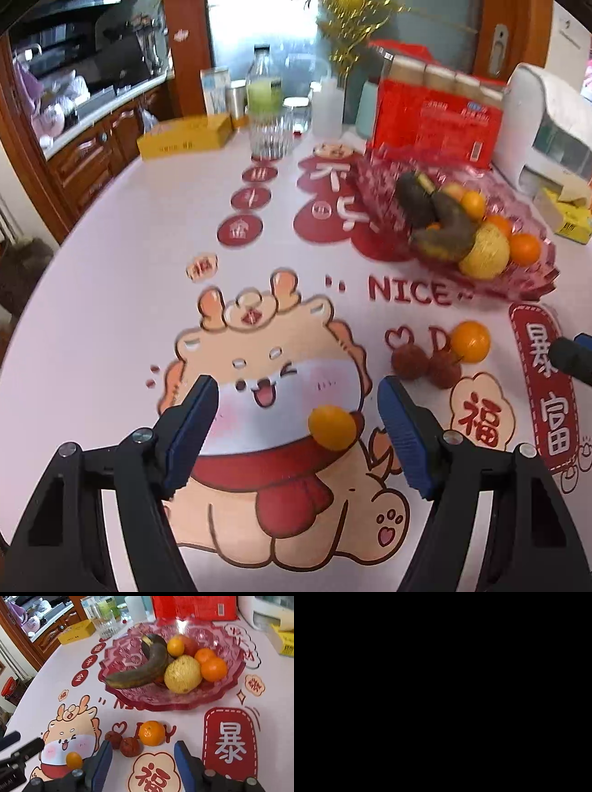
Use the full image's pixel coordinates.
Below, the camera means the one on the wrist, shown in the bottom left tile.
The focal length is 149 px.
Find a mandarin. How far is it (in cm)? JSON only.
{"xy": [151, 733], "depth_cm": 21.4}
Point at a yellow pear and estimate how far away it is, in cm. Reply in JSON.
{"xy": [182, 674], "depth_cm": 22.3}
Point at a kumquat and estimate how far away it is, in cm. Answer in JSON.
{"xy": [74, 760], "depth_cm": 22.6}
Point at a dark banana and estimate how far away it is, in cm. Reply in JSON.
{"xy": [143, 674], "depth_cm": 22.2}
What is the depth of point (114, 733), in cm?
23.8
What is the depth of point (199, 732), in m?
0.227
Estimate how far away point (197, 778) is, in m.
0.073
